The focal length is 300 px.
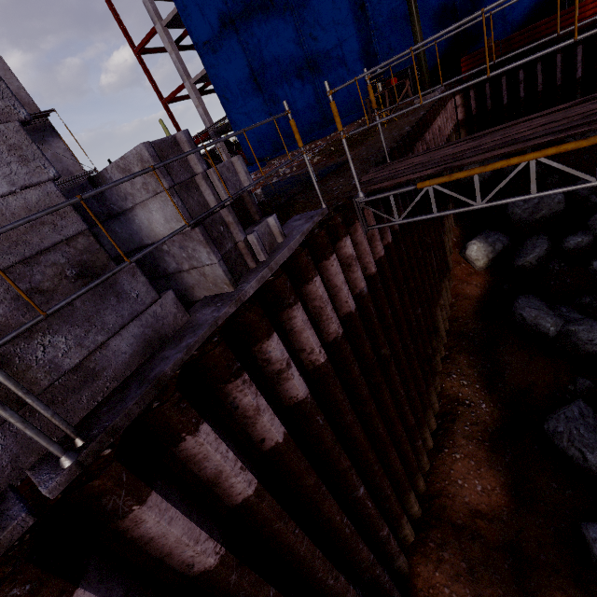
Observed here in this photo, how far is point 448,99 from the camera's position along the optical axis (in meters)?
10.9

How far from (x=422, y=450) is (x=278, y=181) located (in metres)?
7.99

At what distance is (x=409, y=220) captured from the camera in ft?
13.3

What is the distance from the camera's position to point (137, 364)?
2.53m

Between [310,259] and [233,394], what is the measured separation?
167 centimetres

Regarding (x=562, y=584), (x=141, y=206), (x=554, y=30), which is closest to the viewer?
(x=141, y=206)

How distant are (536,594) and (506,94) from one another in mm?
14270

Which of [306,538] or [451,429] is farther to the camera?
[451,429]

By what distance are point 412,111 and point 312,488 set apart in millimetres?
11846

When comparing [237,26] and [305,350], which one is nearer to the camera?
[305,350]

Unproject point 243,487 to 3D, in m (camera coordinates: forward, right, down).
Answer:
(2.50, -0.46, 1.58)

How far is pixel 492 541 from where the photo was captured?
5785mm

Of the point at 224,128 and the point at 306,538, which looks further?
the point at 224,128

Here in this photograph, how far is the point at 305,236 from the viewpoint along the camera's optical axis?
151 inches

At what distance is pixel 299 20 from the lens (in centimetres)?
1747

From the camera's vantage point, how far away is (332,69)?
1822 cm

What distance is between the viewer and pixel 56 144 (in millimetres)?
21000

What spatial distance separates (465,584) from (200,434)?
6.24 m

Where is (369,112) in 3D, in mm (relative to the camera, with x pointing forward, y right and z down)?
(11344, 2712, -7072)

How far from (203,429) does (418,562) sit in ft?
19.0

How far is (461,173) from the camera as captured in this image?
3449mm

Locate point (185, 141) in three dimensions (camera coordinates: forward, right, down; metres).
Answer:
(2.75, -1.04, -1.45)

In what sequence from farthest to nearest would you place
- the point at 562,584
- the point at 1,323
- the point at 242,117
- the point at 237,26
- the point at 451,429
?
the point at 242,117 > the point at 237,26 > the point at 451,429 > the point at 562,584 > the point at 1,323
